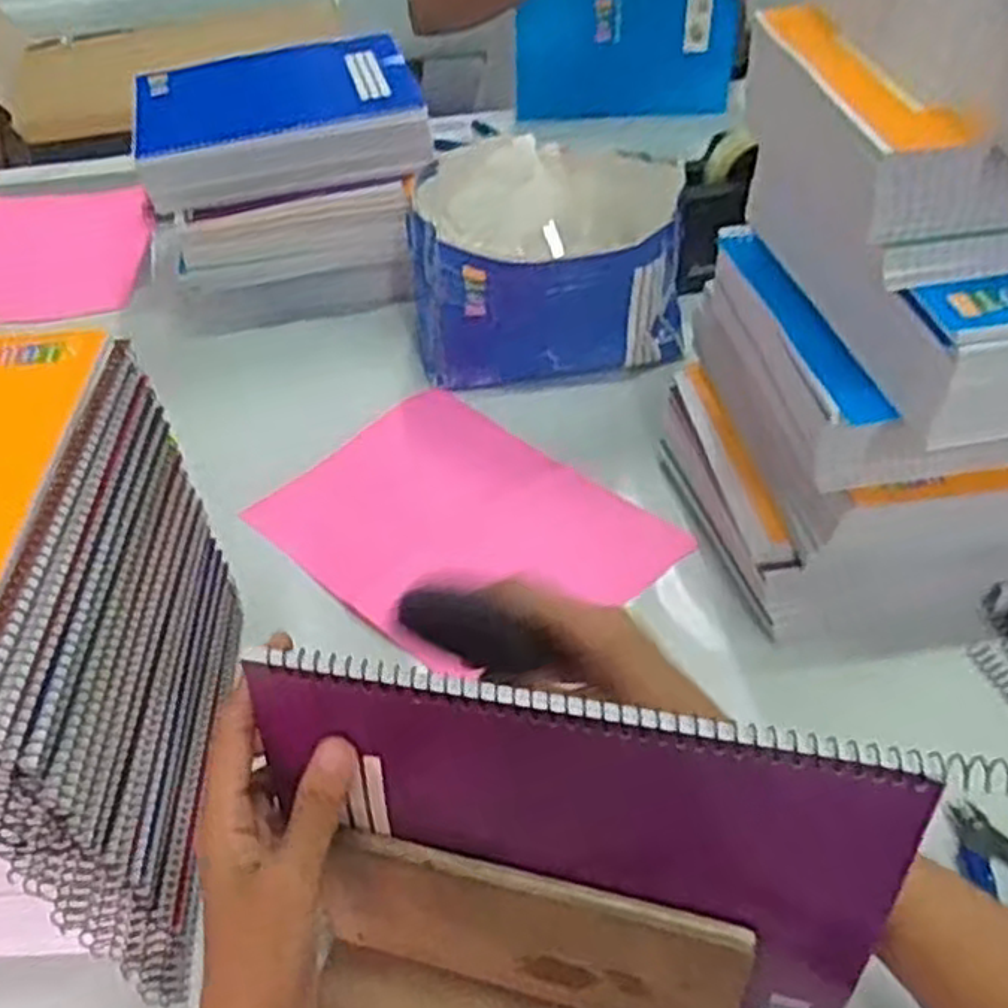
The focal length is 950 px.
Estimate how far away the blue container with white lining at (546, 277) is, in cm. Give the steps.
Edge pixels: (410, 261), (677, 261)
Actual size ≈ 23.2 cm
Size in pixels = 677 − 410 = 267 px
Depth = focal length × actual size / size in pixels = 950 × 23.2 / 267 = 82.5 cm
